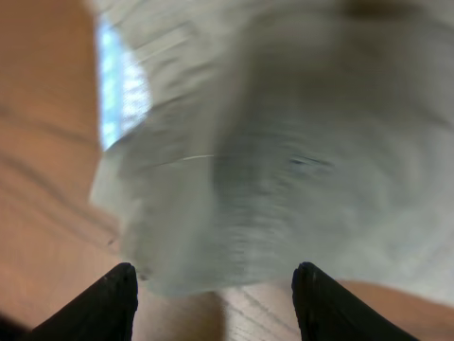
1. Quick one: fingertip distance to the white garment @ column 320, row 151? [centimeters] Answer in a sentence.
The Euclidean distance from the gripper fingertips to the white garment is 15.6 centimetres.
